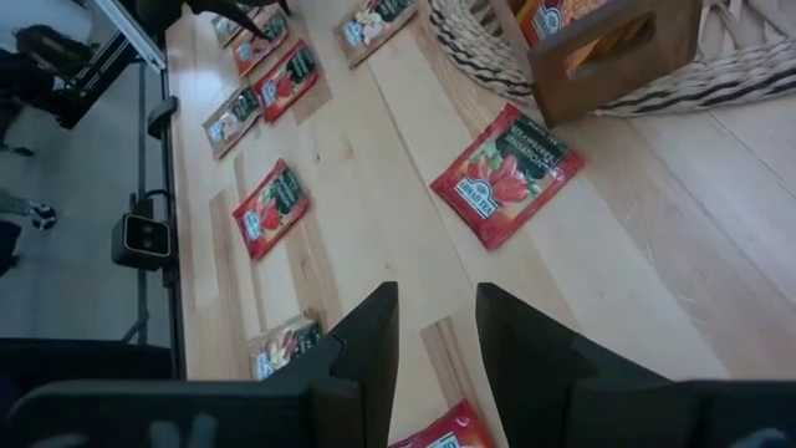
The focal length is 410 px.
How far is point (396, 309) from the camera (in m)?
0.092
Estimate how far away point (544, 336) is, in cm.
7.4
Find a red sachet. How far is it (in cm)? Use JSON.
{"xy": [508, 173], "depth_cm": 25.0}
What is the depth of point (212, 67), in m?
0.504
